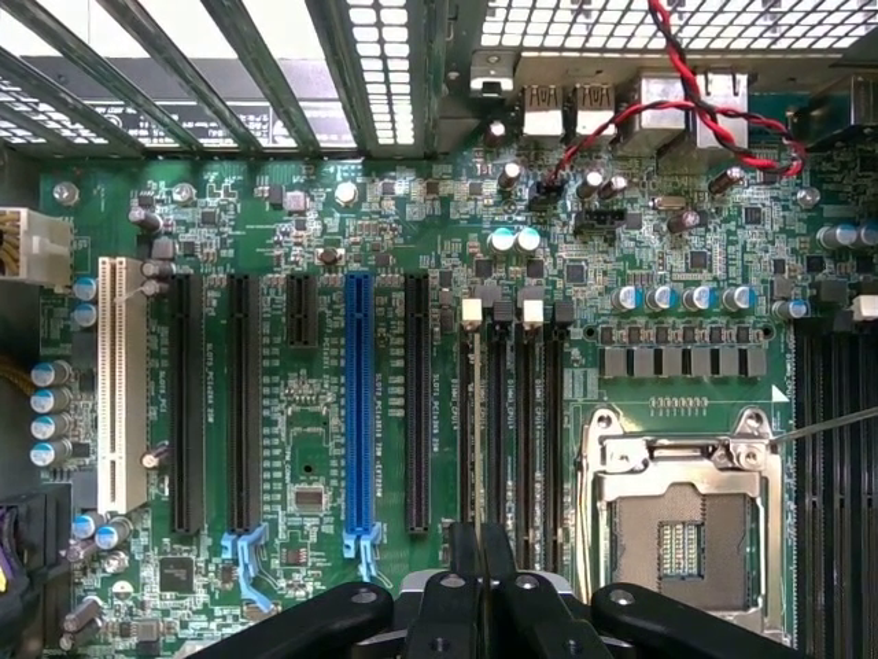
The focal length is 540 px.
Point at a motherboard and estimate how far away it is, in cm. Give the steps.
Position in the image: (316, 363)
Endpoints: (43, 406), (795, 389)
Size in the image = √((795 - 43)² + (406 - 389)²) = 752 px
Physical size ≈ 26.9 cm
Distance from the camera = focal length · physical size / size in the image = 540 · 26.9 / 752 = 19.3 cm
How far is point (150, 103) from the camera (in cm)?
15.5
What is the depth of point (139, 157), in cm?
19.2
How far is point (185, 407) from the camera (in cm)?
19.1
